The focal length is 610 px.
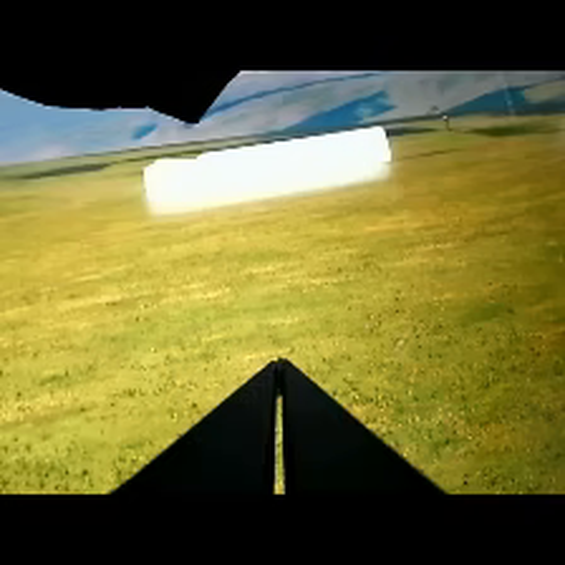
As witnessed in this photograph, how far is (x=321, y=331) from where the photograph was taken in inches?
19.60

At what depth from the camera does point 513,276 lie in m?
0.542

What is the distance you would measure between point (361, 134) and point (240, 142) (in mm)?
110

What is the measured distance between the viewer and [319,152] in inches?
20.97

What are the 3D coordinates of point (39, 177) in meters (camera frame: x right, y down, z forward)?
(-0.179, -0.091, 0.483)

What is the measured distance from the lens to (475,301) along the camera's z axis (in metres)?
0.529

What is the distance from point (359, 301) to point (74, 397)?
240 millimetres

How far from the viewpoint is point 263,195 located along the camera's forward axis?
51.6 cm

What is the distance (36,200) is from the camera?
1.574 ft

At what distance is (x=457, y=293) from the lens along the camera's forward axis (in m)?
0.527

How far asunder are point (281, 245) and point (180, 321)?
10.7cm

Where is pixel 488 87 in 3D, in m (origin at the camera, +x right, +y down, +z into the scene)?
(0.213, -0.194, 0.573)

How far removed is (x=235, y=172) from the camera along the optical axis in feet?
1.691

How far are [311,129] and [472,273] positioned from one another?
7.55 inches

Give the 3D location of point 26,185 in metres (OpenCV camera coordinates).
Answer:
(-0.188, -0.085, 0.480)

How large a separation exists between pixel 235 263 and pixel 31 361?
0.575ft

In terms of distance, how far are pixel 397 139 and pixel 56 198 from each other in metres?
0.301

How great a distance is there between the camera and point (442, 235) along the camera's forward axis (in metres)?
0.541
